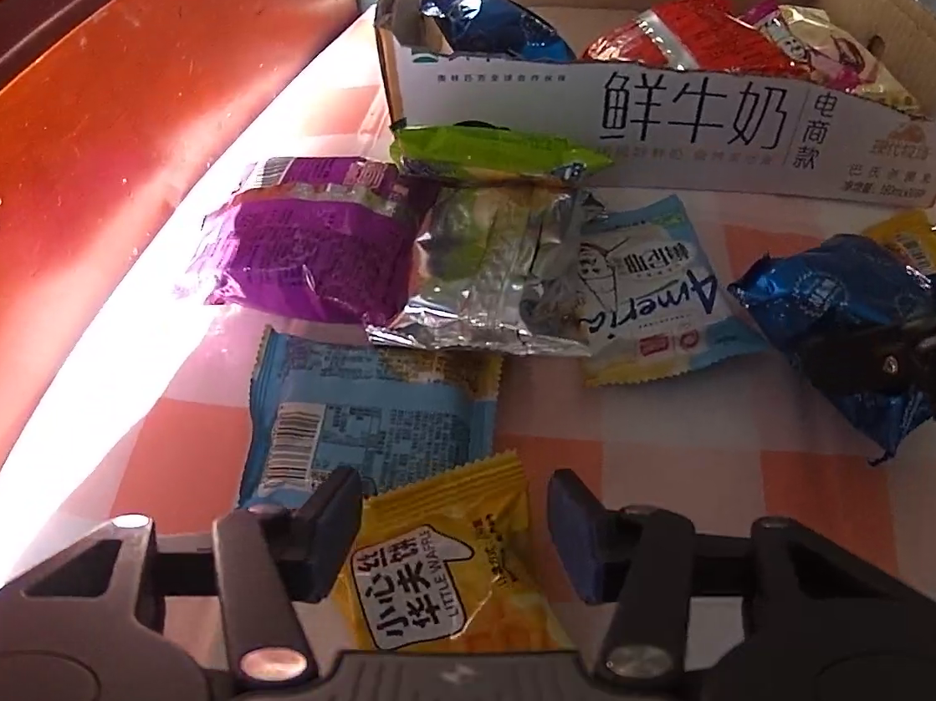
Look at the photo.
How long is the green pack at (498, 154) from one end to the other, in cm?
7.4 cm.
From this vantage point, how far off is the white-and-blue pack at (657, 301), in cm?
21.7 cm.
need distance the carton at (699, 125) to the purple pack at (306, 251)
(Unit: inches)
6.6 in.
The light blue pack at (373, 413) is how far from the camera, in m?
0.191 m.
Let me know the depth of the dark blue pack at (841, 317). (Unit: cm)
16.8 cm.
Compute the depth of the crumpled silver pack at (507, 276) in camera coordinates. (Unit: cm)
19.9 cm.
